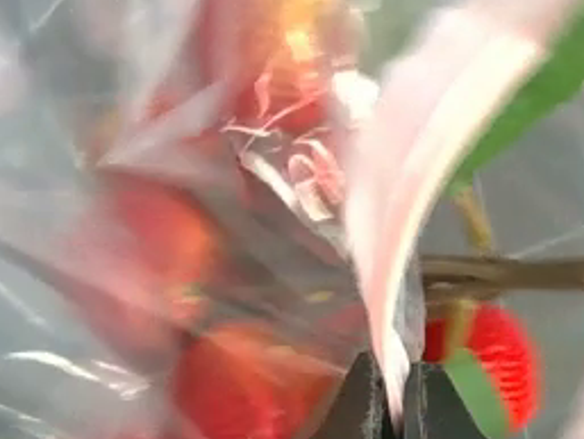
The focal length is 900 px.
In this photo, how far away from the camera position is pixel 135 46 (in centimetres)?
30.5

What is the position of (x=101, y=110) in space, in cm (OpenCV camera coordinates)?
(-6.0, -3.4, 29.7)

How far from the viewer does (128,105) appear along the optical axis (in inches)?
11.51

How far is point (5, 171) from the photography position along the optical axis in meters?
0.291

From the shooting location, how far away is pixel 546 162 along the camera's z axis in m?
0.489

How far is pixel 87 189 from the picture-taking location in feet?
0.939

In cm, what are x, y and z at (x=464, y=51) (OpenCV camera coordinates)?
(2.6, -2.5, 13.2)

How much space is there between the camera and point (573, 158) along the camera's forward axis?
50.7cm

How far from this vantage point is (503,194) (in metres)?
0.462

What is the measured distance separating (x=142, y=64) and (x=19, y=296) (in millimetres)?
83

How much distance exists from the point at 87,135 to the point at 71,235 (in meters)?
0.033

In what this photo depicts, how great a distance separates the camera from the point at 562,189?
496mm

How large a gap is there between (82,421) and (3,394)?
0.025 m

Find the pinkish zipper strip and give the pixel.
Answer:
(464, 94)
